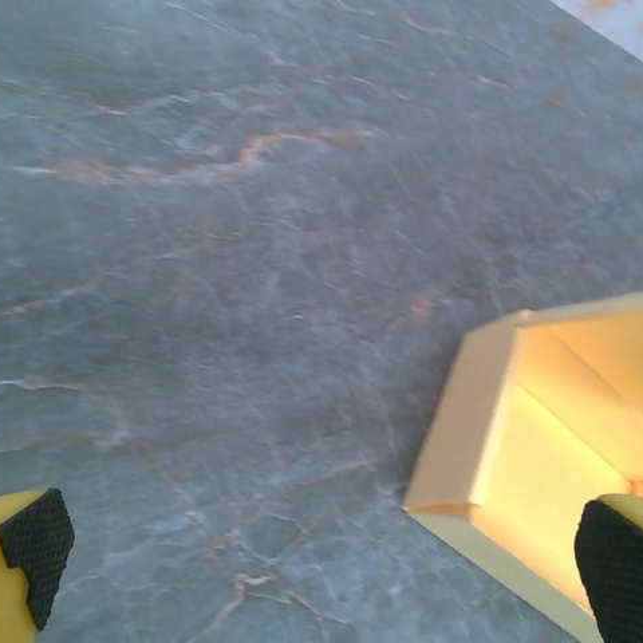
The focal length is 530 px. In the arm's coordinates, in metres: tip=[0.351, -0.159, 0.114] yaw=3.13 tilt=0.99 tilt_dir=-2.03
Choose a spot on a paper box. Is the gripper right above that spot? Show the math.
Paper box: pixel (579, 402)
Spot straight below the gripper: (159, 530)
Offset right in the image ≈ 0.207 m
Offset up in the image ≈ 0.062 m
Image right, in the arm's axes = (cos(yaw), sin(yaw)) = (cos(3.13), sin(3.13)) = (-1.000, 0.012)
Image up, in the arm's axes = (-sin(yaw), cos(yaw)) = (-0.012, -1.000)
Move = offset right × image right + offset up × image up = 0.207 × (-1.000, 0.012) + 0.062 × (-0.012, -1.000) = (-0.208, -0.060) m
Target = tip + move = (0.351, -0.159) + (-0.208, -0.060) = (0.143, -0.219) m
Distance to move = √((-0.208)² + (-0.060)²) = 0.216 m
Lined up (within 0.02 m)? 0.216 ≥ 0.02, so no
